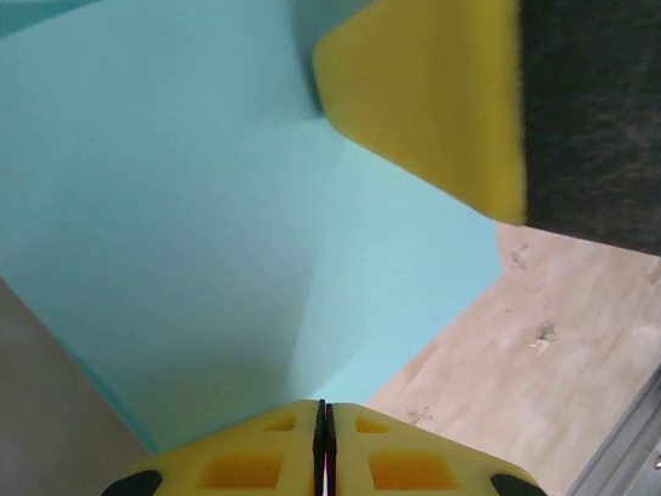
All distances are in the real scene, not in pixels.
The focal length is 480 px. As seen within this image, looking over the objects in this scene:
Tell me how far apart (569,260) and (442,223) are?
2.87 inches

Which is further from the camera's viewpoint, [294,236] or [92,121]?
[294,236]

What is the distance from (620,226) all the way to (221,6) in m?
0.064

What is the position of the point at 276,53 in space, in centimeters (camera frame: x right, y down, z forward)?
(-0.9, -3.2, 7.9)

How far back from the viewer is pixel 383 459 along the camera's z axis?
7.1 cm

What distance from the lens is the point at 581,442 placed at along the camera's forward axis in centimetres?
21.4

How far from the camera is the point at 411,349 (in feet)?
0.394

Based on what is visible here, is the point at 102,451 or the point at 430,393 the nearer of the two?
the point at 102,451

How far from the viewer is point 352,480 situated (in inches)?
2.45

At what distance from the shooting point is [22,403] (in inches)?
2.66

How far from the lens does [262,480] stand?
0.073 metres

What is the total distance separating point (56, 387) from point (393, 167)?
0.240ft

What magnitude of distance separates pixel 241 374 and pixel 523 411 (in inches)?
4.80

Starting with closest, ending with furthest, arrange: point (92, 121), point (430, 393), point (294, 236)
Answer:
point (92, 121) < point (294, 236) < point (430, 393)

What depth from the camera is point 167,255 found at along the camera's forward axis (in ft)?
0.248

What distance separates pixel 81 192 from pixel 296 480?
49mm

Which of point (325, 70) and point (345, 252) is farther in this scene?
point (345, 252)

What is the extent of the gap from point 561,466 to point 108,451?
0.199 m

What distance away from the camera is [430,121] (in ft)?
0.208

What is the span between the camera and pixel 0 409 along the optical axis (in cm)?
6.6

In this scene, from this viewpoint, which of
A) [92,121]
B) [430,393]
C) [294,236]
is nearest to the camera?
[92,121]

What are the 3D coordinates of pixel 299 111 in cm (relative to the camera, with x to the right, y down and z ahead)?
(-0.6, -2.4, 8.4)

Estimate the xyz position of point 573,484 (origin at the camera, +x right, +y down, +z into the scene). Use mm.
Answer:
(114, 111, 221)
